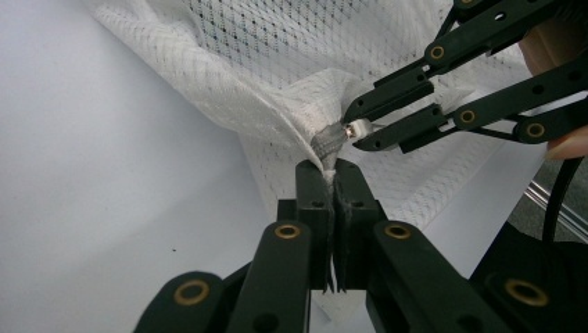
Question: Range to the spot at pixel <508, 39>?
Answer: 12.0cm, roughly.

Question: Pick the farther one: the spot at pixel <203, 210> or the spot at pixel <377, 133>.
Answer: Looks like the spot at pixel <203, 210>.

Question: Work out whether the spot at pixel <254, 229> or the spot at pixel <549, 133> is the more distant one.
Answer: The spot at pixel <254, 229> is more distant.

